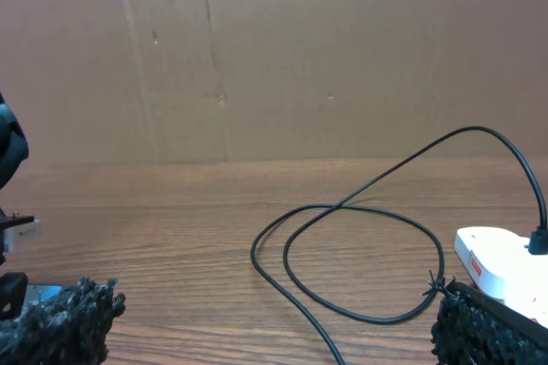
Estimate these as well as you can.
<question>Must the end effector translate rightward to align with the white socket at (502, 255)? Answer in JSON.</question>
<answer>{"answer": true}</answer>
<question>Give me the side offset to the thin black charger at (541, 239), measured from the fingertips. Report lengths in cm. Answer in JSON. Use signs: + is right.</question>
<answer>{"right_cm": 23.6}</answer>
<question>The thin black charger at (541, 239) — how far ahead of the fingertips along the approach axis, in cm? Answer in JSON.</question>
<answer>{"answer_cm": 18.4}</answer>
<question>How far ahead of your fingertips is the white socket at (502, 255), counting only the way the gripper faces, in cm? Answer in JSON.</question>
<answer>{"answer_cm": 18.2}</answer>
